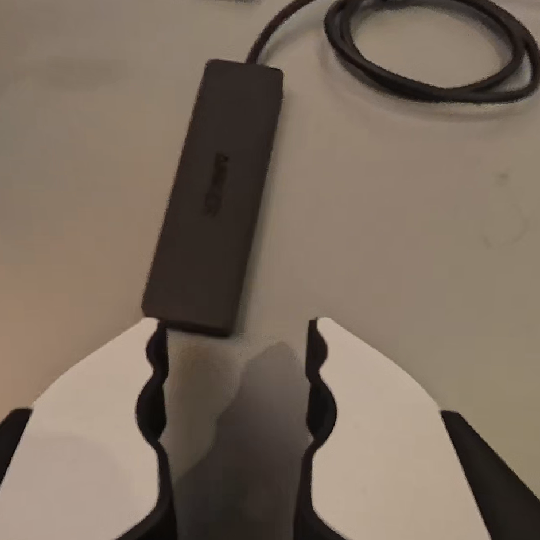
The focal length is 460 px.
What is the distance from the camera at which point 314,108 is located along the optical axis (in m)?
0.203

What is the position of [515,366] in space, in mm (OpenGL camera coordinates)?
(83, -36, -160)

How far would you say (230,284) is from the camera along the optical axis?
6.22 inches

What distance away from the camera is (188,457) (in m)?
0.141

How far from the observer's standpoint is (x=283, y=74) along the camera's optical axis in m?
0.210

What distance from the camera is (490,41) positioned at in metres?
0.221

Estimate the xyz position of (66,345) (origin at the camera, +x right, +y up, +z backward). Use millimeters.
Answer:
(-72, -28, -155)

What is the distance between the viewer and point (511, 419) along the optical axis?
0.497 feet

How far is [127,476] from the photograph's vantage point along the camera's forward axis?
2.76 inches

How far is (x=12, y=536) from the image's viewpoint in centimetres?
5.8

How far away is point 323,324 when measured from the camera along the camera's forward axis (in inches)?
4.75
